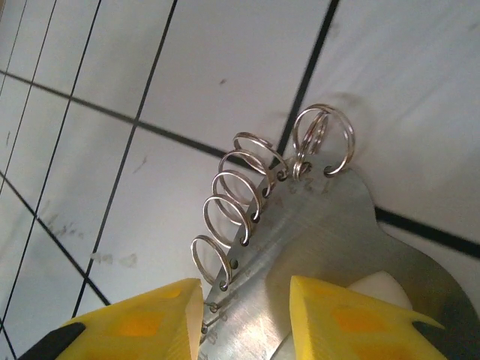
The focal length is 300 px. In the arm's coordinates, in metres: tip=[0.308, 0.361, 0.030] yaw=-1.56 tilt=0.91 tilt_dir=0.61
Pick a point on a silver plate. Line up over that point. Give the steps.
Silver plate: at (317, 230)
Going straight down, the gripper lands at: (271, 288)
Offset right in the image: about 0.018 m
Offset up in the image: about 0.019 m
Image right, in the arm's axes = (cos(yaw), sin(yaw)) = (cos(-1.56), sin(-1.56)) = (0.011, -1.000)
Image up, in the arm's axes = (-sin(yaw), cos(yaw)) = (1.000, 0.011)
Move = offset right * image right + offset up * image up = 0.018 * (0.011, -1.000) + 0.019 * (1.000, 0.011) = (0.019, -0.018) m
Target = tip + move = (0.308, 0.361) + (0.019, -0.018) = (0.327, 0.343) m
Distance to move = sqrt(0.019^2 + (-0.018)^2) = 0.026 m
Lined up before the move (within 0.02 m)? 0.026 >= 0.02, so no
